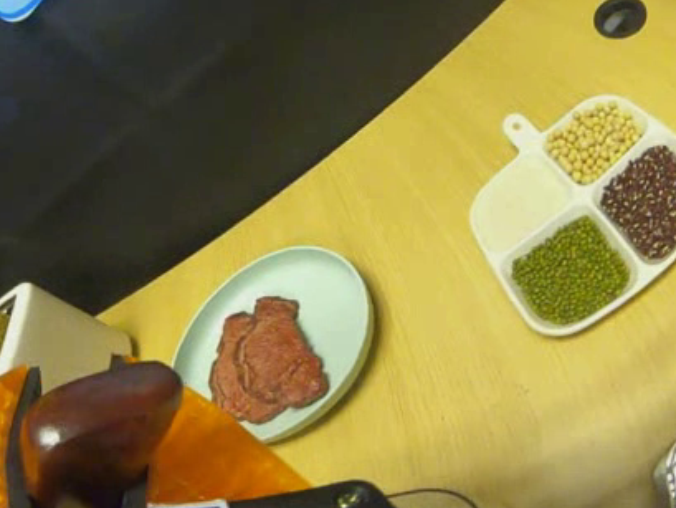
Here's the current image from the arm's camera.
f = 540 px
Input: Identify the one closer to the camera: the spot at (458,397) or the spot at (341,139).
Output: the spot at (458,397)
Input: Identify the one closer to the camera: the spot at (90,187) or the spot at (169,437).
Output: the spot at (169,437)
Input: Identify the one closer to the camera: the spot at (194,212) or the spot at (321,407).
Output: the spot at (321,407)
